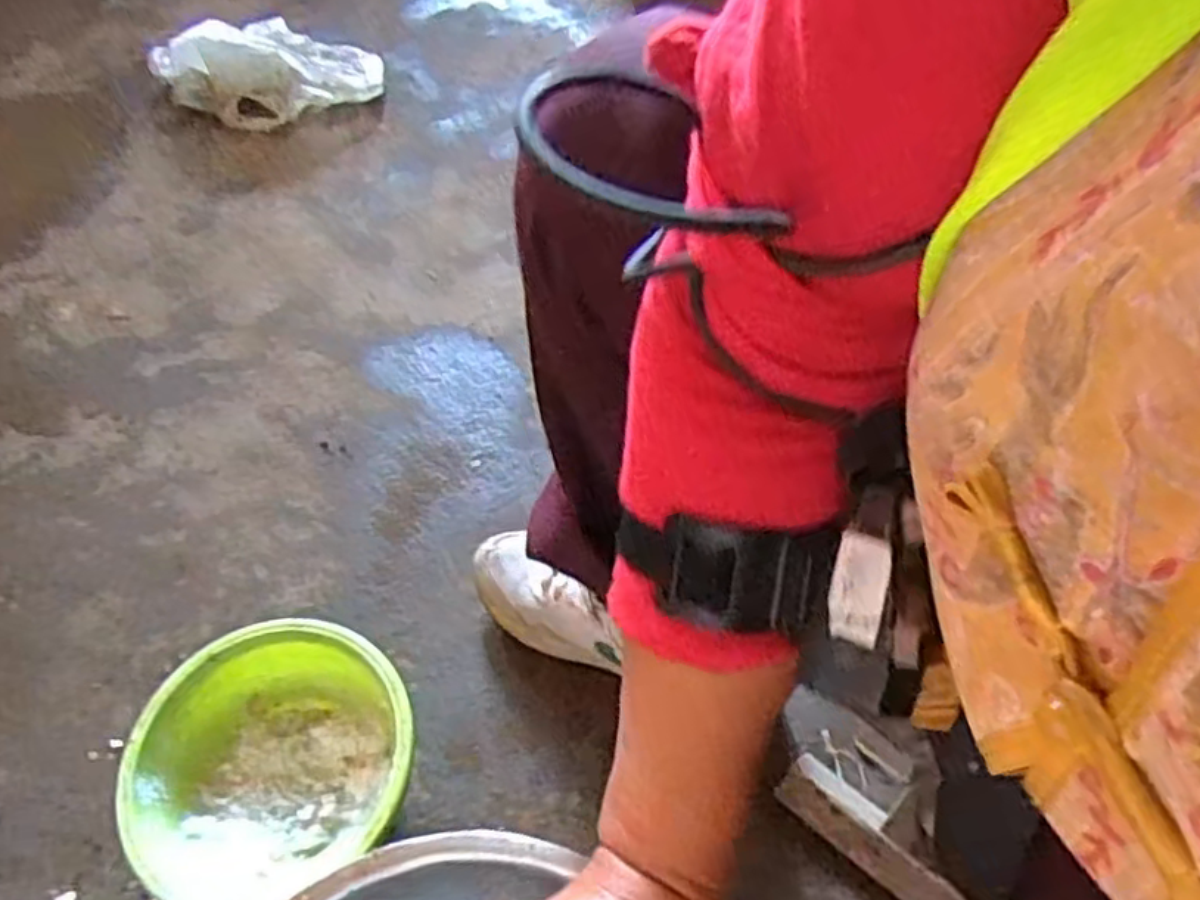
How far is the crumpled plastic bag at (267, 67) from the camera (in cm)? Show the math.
Opposite edges: (151, 74), (384, 65)
True size ≈ 28.5 cm
Size in pixels = sqrt((384 - 151)^2 + (74 - 65)^2) = 233 px
Focal length ≈ 910 px
Distance = focal length * true size / size in pixels = 910 * 28.5 / 233 = 111.3 cm
